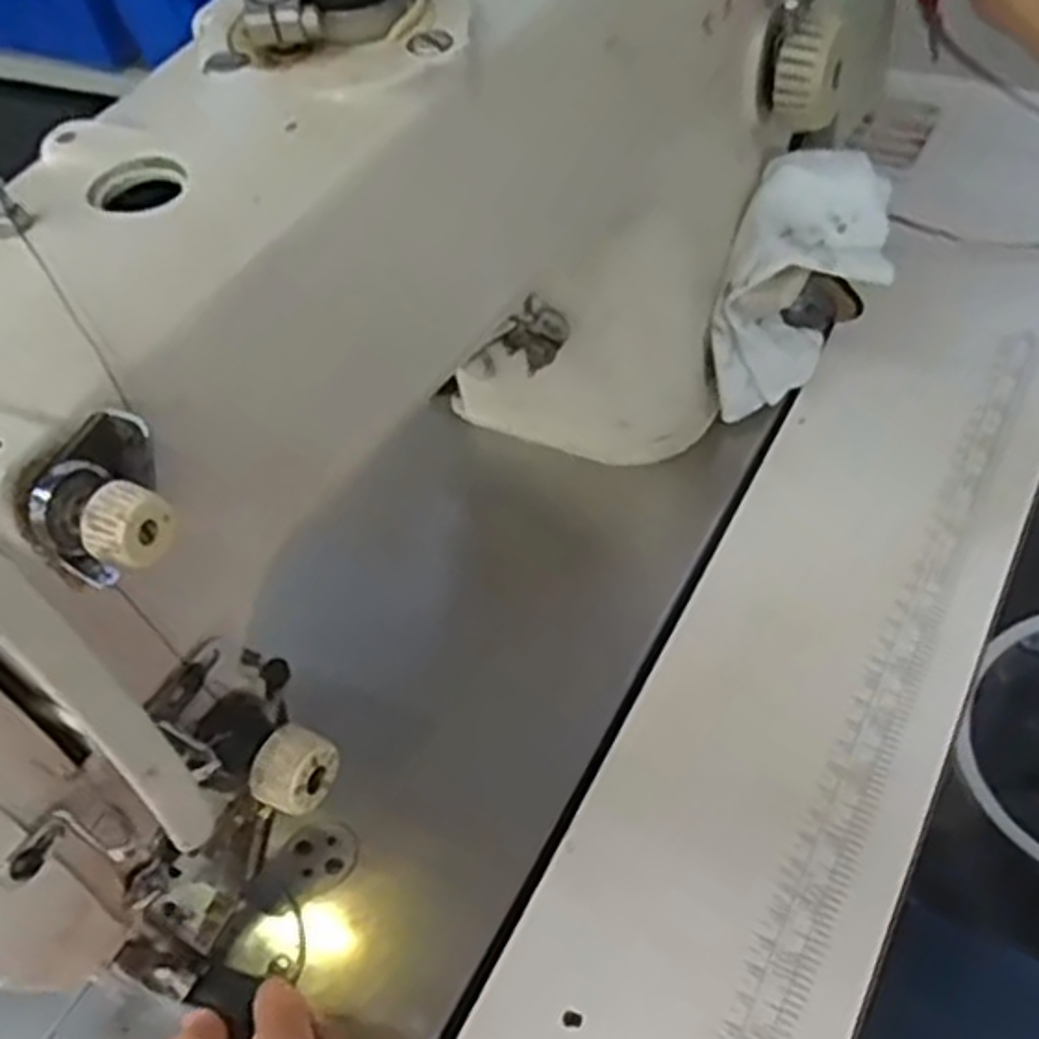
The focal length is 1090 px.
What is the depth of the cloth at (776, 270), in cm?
46.5
